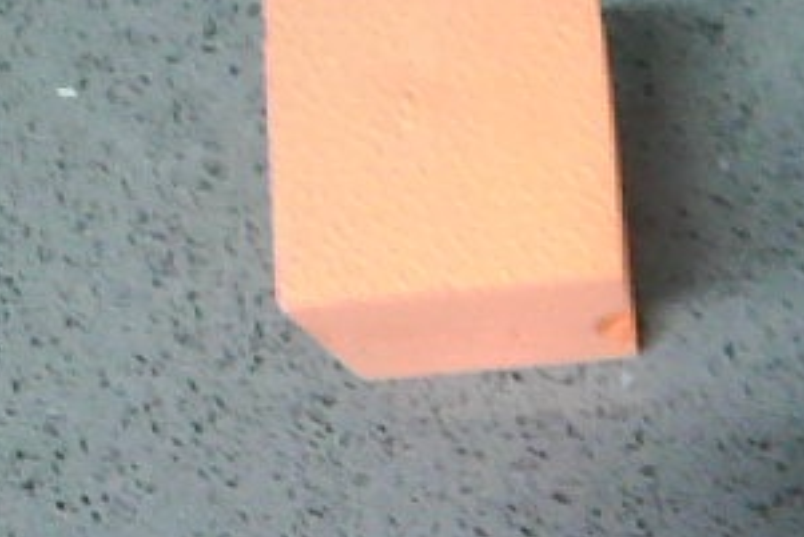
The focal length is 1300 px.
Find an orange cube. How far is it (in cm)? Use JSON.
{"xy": [447, 177], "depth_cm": 22.5}
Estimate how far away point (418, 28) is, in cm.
23.2
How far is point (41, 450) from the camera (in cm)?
28.7
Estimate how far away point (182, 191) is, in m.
0.297
